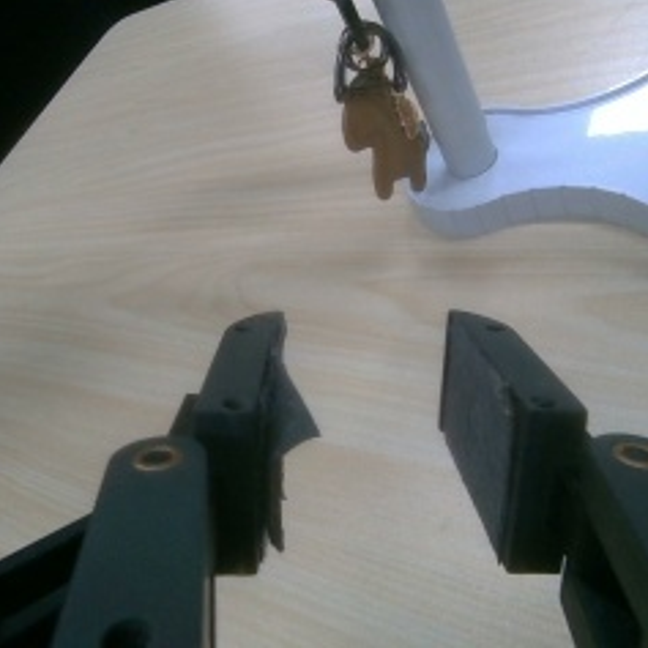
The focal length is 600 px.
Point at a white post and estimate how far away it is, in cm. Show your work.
Pixel: (441, 102)
Opposite edges: (414, 88), (465, 67)
Size in pixels = √((465 − 414)² + (88 − 67)²) = 55 px
True size ≈ 1.8 cm
Depth = focal length × true size / size in pixels = 600 × 1.8 / 55 = 19.6 cm
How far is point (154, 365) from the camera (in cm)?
28.3
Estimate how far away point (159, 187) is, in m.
0.378
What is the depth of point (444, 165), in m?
0.243
